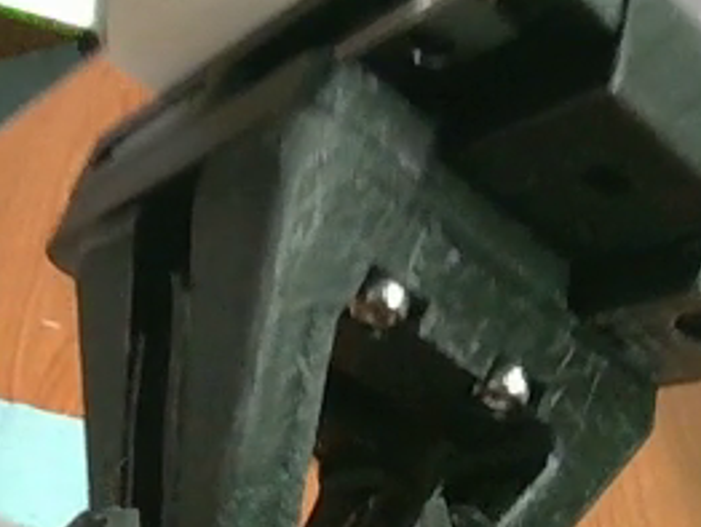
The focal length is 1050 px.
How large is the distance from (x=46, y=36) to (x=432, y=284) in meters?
0.05

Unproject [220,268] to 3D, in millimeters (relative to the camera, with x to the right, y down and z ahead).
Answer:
(-15, 1, 122)

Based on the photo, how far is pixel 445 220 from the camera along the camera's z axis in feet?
0.41

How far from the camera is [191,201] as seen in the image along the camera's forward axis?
14.1cm

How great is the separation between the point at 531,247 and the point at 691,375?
2.9 cm

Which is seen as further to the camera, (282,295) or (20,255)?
(20,255)

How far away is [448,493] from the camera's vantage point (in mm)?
142

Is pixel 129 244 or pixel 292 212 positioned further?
pixel 129 244

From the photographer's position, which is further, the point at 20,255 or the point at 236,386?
the point at 20,255

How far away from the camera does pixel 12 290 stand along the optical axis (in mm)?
458

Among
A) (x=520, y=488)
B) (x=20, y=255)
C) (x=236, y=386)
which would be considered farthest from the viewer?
(x=20, y=255)

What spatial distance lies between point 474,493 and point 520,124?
0.161ft

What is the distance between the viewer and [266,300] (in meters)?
0.11

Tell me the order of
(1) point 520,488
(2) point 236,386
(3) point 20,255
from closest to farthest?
(2) point 236,386 < (1) point 520,488 < (3) point 20,255

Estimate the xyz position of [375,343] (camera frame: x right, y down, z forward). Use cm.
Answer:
(0.3, 1.0, 12.9)

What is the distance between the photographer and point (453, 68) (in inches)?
4.95

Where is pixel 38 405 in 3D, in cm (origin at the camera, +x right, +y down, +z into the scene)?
(-12.6, 5.7, 41.8)

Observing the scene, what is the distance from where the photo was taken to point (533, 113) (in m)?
0.12

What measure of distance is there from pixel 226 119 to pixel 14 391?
0.32m

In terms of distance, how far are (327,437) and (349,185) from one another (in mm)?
51

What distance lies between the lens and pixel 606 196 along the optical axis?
5.07 inches

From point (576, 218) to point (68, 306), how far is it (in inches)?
14.21

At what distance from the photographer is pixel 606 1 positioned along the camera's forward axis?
0.12 metres
